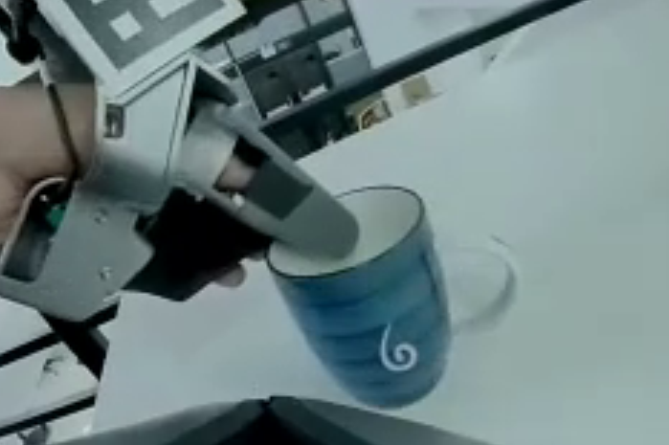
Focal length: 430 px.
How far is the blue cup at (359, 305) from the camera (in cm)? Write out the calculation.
True size ≈ 7.0 cm
Opposite edges: (300, 333), (441, 268)
Apparent size = √((441 - 300)² + (333 - 268)²) = 155 px
Depth = focal length · true size / apparent size = 430 · 7.0 / 155 = 19.4 cm
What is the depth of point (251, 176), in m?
0.175
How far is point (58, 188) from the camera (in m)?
0.153
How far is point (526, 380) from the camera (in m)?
0.190
